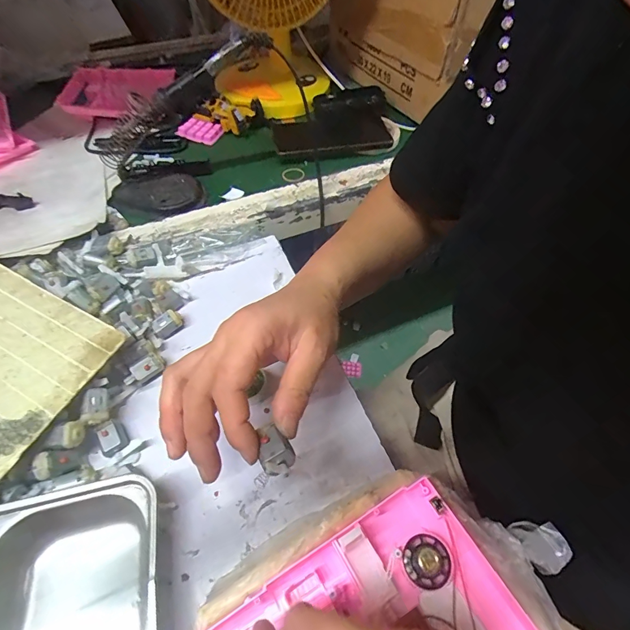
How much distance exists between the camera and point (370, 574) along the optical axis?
0.23 m

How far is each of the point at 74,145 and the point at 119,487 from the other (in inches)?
21.89

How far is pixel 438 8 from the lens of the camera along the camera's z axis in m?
0.55

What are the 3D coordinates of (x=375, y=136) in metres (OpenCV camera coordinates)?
(0.101, -0.296, 0.638)

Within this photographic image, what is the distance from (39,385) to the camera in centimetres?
30.0

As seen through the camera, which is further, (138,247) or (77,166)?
(77,166)

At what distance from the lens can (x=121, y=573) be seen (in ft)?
0.87

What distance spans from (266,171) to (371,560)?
46.6 cm

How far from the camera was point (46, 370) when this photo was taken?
0.31 meters

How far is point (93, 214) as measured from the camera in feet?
1.56

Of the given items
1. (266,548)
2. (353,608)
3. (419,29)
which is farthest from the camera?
(419,29)

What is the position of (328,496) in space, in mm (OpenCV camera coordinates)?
(10, 136, 289)

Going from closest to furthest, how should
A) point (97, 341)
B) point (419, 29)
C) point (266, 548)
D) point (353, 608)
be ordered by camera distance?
1. point (353, 608)
2. point (266, 548)
3. point (97, 341)
4. point (419, 29)

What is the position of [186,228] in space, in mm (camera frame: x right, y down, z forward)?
(-150, -101, 447)

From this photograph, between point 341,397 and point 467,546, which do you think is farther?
point 341,397

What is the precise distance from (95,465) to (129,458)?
27 millimetres

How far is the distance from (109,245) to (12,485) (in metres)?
0.24

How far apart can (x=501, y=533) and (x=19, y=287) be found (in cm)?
44.0

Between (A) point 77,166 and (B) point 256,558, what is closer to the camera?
(B) point 256,558

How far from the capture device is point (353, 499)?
0.25 metres

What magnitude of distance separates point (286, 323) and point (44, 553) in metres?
0.23

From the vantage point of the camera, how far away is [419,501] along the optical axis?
0.25 metres

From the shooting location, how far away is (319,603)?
227mm
